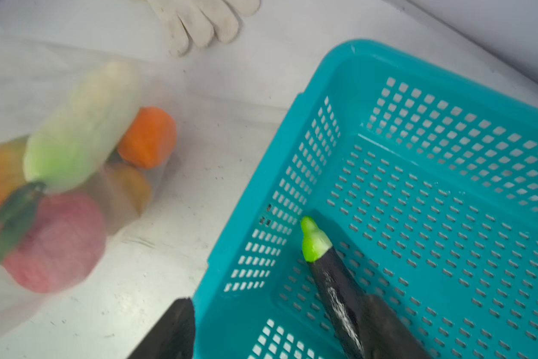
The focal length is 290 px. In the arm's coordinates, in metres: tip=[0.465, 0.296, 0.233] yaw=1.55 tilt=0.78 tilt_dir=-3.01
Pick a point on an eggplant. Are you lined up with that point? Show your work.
Eggplant: at (330, 276)
Spot straight below the gripper: (301, 265)
Offset right in the picture ≈ 0.027 m
Offset up in the picture ≈ -0.006 m
Picture right, in the arm's axes = (cos(yaw), sin(yaw)) = (cos(1.55), sin(1.55)) = (0.021, 1.000)
Picture up, in the arm's axes = (-sin(yaw), cos(yaw)) = (-1.000, 0.021)
Move = offset right × picture right + offset up × picture up = 0.027 × (0.021, 1.000) + (-0.006) × (-1.000, 0.021) = (0.007, 0.027) m
Goal = tip + move = (0.465, 0.296) + (0.007, 0.027) = (0.472, 0.323) m
Distance to move = √(0.007² + 0.027²) = 0.028 m
Lined up (within 0.02 m)? 0.028 ≥ 0.02, so no
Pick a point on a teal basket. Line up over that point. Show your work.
Teal basket: at (316, 129)
Spot straight below the gripper: (301, 265)
Offset right in the picture ≈ 0.021 m
Offset up in the picture ≈ 0.106 m
Picture right, in the arm's axes = (cos(yaw), sin(yaw)) = (cos(1.55), sin(1.55)) = (0.021, 1.000)
Picture up, in the arm's axes = (-sin(yaw), cos(yaw)) = (-1.000, 0.021)
Move = offset right × picture right + offset up × picture up = 0.021 × (0.021, 1.000) + 0.106 × (-1.000, 0.021) = (-0.106, 0.023) m
Goal = tip + move = (0.465, 0.296) + (-0.106, 0.023) = (0.359, 0.319) m
Distance to move = √((-0.106)² + 0.023²) = 0.108 m
Lined up before moving (within 0.02 m)? 0.108 ≥ 0.02, so no
